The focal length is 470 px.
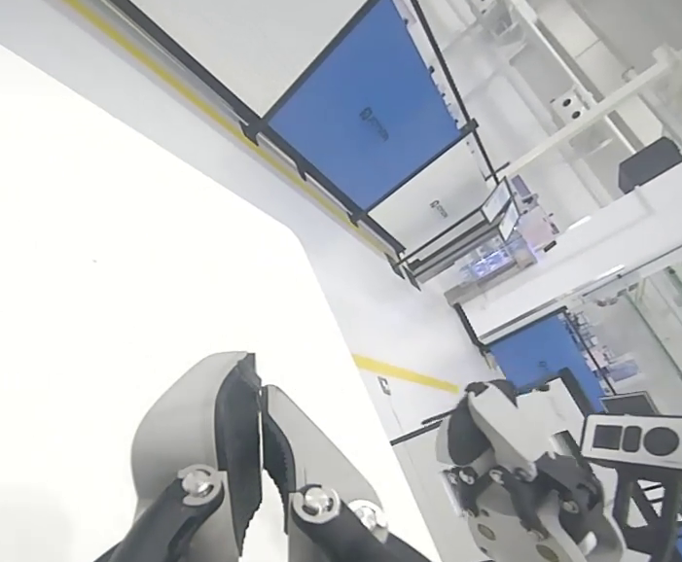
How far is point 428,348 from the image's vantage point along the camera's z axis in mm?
3164

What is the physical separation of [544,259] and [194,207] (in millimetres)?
3436

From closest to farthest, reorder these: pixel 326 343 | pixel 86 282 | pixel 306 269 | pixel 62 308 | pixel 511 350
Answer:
pixel 62 308 < pixel 86 282 < pixel 326 343 < pixel 306 269 < pixel 511 350

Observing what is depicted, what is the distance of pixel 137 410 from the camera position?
0.285 m

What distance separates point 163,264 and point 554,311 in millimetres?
3465

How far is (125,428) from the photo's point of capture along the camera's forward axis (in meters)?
0.267

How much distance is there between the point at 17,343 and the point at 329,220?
2798 millimetres

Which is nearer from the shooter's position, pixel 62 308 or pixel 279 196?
pixel 62 308

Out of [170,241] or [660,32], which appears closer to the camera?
[170,241]

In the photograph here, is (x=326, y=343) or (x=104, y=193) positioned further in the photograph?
(x=326, y=343)

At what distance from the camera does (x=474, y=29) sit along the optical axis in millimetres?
5145

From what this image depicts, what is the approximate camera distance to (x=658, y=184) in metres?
3.249

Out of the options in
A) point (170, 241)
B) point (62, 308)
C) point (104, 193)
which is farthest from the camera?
point (170, 241)

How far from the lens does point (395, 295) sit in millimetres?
3308

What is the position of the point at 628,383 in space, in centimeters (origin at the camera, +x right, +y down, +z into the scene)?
(225.3, 84.4, 386.4)

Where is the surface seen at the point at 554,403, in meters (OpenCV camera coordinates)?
(0.406, 0.242, 0.907)

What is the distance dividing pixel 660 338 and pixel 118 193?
4.464m

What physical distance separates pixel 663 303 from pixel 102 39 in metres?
4.204

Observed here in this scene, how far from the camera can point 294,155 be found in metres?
2.874

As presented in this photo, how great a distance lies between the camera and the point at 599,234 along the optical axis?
11.052 ft

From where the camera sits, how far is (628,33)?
15.897ft

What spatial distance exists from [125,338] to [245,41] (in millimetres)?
2264

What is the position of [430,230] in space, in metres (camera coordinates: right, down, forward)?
(0.688, -0.365, 3.914)
